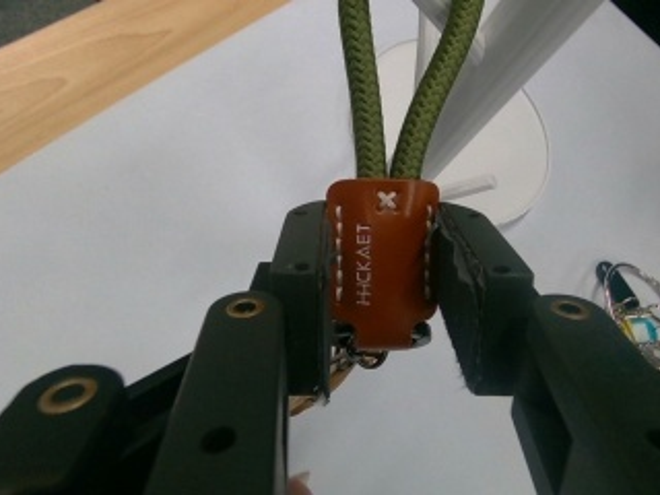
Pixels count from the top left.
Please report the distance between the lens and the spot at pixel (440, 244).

10.4cm.

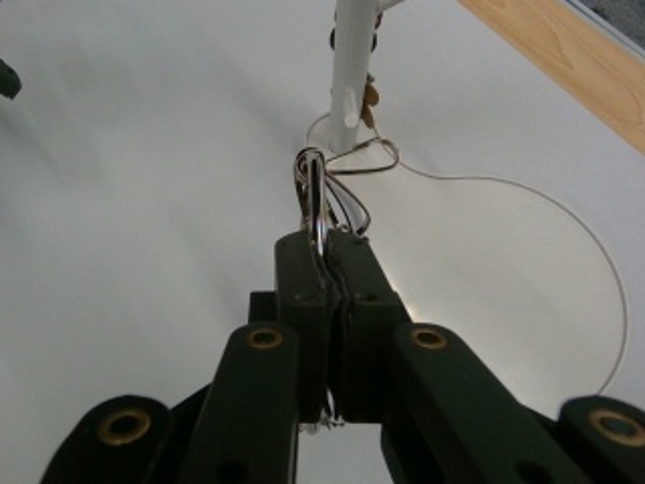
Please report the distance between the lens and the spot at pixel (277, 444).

5.1cm.

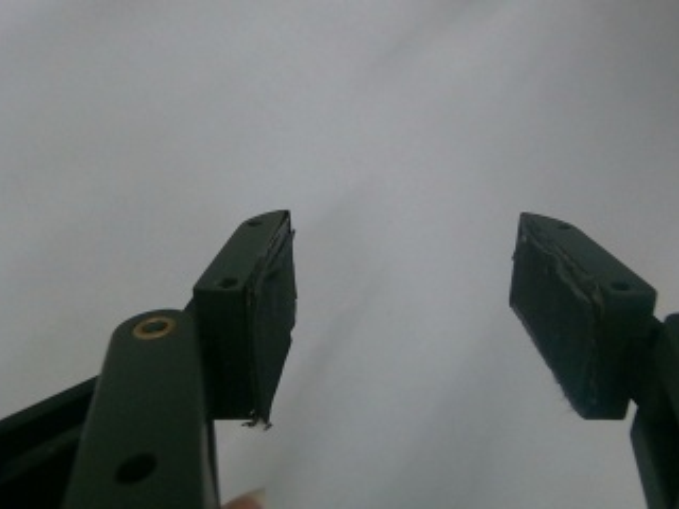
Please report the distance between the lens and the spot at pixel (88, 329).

15.9cm.

